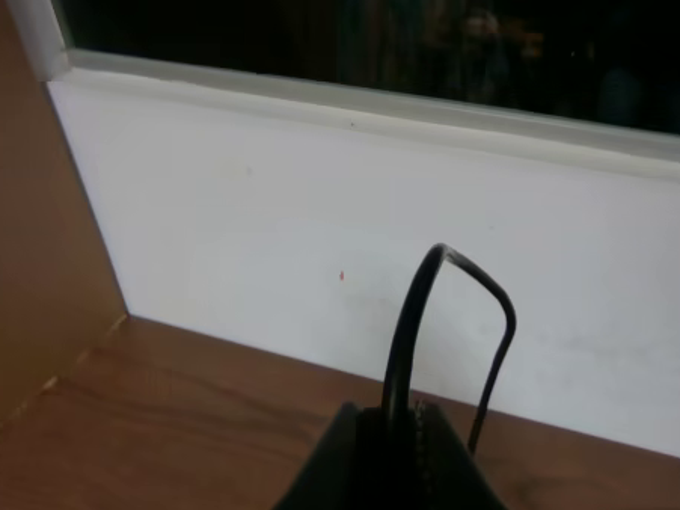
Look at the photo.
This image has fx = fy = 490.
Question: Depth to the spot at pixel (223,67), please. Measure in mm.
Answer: 591 mm

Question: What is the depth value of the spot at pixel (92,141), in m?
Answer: 0.620 m

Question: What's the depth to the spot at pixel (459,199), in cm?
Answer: 48.3 cm

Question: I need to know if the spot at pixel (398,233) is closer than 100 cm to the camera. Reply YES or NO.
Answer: YES

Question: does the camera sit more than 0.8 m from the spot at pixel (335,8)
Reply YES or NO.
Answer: NO

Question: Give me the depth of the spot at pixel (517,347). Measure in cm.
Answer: 55.8 cm

